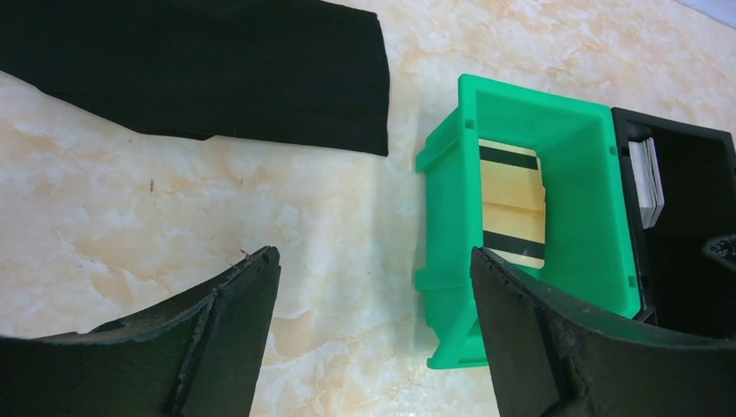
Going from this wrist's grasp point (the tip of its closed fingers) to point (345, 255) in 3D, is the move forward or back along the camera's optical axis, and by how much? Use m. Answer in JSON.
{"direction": "forward", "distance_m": 0.118}

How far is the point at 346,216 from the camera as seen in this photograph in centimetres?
27.4

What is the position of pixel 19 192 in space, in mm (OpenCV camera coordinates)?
(-212, -10, 222)

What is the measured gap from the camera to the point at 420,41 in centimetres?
33.1

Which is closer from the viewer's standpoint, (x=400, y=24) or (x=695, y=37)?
(x=400, y=24)

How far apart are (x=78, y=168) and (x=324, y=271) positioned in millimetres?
168

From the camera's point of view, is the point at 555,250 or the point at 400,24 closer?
the point at 555,250

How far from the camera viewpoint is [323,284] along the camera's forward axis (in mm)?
258

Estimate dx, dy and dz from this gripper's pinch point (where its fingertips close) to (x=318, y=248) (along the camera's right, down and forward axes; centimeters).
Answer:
(-3.9, 0.8, 11.4)

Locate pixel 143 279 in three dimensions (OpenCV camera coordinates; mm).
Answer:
(-142, 44, 229)

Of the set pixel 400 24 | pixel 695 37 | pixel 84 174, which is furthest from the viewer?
pixel 695 37

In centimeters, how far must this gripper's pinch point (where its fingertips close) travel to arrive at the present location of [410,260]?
13.4

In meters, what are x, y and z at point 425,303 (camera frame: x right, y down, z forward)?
(0.037, 0.069, 0.270)

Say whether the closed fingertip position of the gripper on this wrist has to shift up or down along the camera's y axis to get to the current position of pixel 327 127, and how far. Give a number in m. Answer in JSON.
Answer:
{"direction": "up", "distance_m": 0.079}

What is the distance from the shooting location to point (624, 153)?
261 mm

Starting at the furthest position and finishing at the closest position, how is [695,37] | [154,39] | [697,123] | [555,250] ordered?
1. [695,37]
2. [697,123]
3. [555,250]
4. [154,39]

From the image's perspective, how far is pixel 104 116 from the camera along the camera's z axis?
0.241 meters

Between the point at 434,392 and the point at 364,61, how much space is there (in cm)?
25.2

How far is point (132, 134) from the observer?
0.810 feet

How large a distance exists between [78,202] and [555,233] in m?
0.331

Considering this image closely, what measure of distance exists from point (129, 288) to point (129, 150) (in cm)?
9.0

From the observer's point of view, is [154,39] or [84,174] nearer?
[84,174]

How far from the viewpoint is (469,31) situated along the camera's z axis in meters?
0.349

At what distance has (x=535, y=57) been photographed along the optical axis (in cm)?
36.5

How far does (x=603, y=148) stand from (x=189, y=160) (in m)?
0.283

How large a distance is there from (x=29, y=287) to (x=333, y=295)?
0.176 meters

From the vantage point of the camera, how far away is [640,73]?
404 mm
